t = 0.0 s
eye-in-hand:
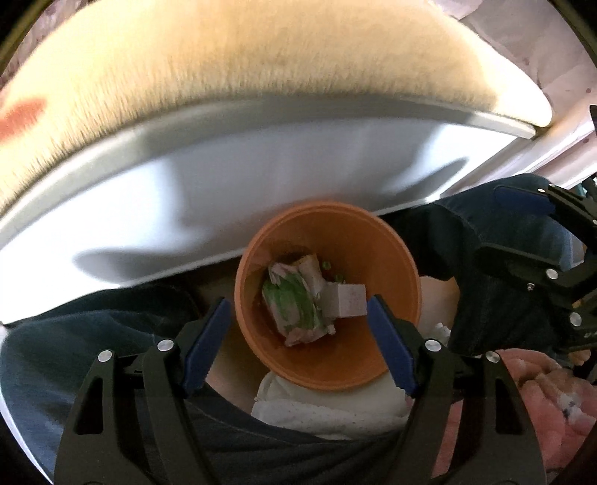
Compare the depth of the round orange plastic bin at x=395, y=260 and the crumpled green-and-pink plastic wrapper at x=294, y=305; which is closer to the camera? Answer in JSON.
{"answer": "round orange plastic bin"}
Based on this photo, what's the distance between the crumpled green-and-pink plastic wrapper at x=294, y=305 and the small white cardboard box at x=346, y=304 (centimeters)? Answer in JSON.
{"answer_cm": 10.2}
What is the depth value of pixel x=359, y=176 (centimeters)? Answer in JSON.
{"answer_cm": 28.9}
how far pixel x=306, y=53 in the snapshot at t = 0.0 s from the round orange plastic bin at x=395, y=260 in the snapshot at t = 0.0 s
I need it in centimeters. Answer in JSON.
{"answer_cm": 29.7}
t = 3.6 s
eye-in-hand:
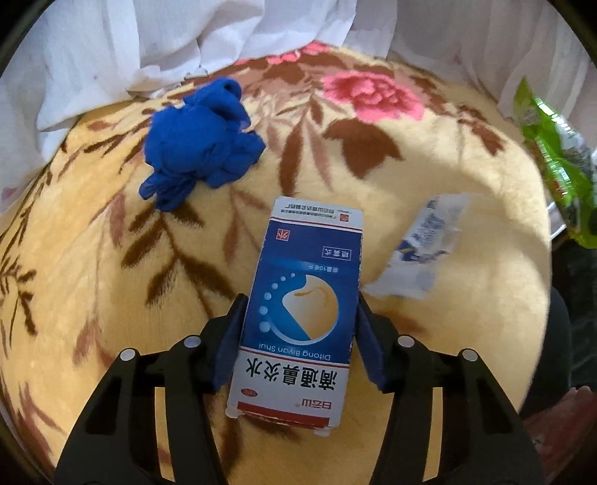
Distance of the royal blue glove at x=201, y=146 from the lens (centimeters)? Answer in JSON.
{"answer_cm": 13.7}
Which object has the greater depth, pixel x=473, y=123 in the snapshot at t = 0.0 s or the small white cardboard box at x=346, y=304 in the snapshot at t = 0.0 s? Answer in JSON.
{"answer": "small white cardboard box at x=346, y=304 in the snapshot at t = 0.0 s"}
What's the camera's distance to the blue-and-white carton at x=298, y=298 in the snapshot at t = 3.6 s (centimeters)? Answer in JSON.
{"answer_cm": 10.2}
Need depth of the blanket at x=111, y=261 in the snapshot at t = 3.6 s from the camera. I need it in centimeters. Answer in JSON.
{"answer_cm": 13.5}
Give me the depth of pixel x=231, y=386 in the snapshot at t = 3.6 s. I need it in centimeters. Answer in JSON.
{"answer_cm": 8.4}
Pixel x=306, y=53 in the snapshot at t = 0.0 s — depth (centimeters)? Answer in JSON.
{"answer_cm": 7.2}
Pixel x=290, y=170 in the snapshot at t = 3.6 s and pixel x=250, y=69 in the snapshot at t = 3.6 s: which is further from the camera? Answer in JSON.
{"answer": "pixel x=250, y=69 in the snapshot at t = 3.6 s"}
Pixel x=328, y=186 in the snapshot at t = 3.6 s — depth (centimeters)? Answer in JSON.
{"answer_cm": 19.5}
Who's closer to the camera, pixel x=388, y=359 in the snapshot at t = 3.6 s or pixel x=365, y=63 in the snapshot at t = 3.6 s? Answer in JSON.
{"answer": "pixel x=388, y=359 in the snapshot at t = 3.6 s"}
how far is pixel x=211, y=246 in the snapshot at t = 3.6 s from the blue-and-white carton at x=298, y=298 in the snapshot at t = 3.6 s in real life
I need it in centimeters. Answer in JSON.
{"answer_cm": 8.4}
